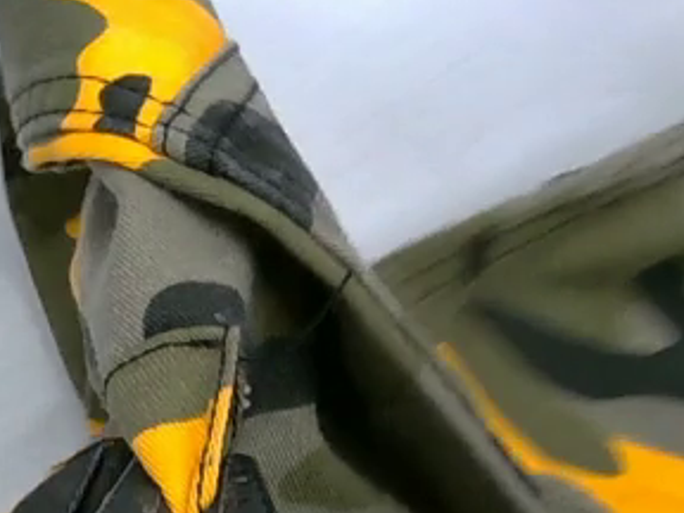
1. Which object has the greater depth, the spot at pixel (295, 100) or the spot at pixel (146, 305)?
The spot at pixel (295, 100).
2. Which object has the greater depth, the spot at pixel (647, 395) or the spot at pixel (279, 10)?
The spot at pixel (279, 10).
3. Estimate the camera's range to the spot at pixel (675, 450).
39.3 centimeters.
4. Estimate depth: the spot at pixel (670, 324).
41.1 centimeters.
5. Could you estimate how far the spot at pixel (533, 359) is from the camera?
39.6 centimeters.
